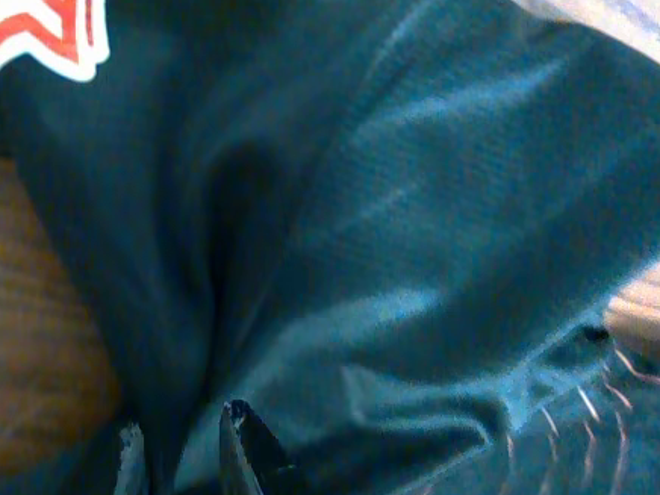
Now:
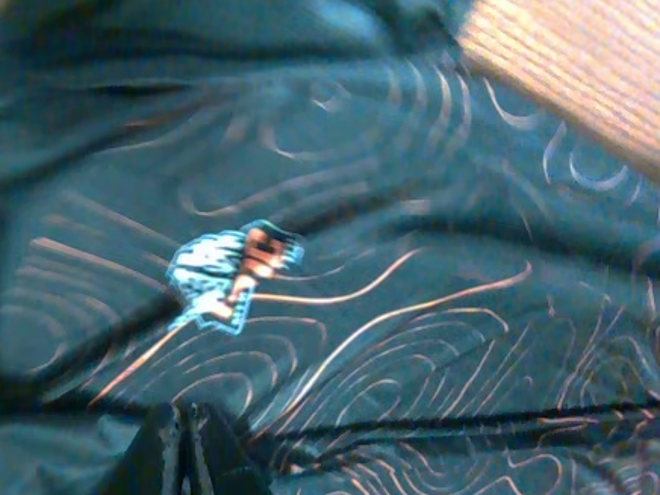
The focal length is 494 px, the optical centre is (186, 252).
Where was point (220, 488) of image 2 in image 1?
on the gripper
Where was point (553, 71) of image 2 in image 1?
out of view
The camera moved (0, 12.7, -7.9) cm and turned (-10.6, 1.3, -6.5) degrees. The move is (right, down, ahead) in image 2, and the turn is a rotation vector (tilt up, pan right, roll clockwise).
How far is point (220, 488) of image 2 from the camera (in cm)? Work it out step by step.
Same point in image 1: it moves with the camera, so can't triangulate
Estimated depth ≈ 6.1 cm
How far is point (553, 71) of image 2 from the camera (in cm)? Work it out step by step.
Same point in image 1: out of view, so can't triangulate
Estimated depth ≈ 26.8 cm
